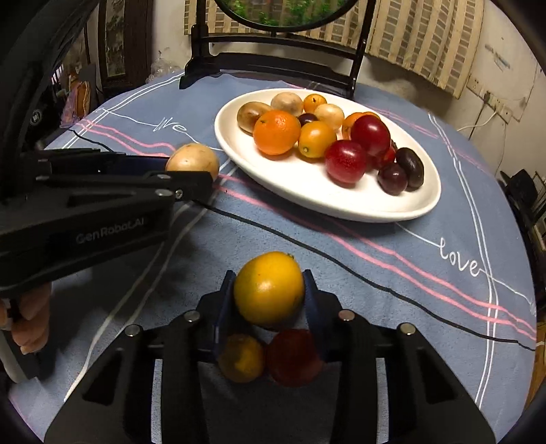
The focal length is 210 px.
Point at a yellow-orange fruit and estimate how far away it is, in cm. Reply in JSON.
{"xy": [269, 288], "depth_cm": 9.7}
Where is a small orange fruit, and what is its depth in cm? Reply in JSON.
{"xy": [241, 358], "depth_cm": 8.5}
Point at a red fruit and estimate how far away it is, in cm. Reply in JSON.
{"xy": [294, 357], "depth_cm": 8.5}
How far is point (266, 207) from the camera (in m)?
0.166
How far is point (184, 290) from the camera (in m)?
0.122
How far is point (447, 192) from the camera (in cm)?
20.0
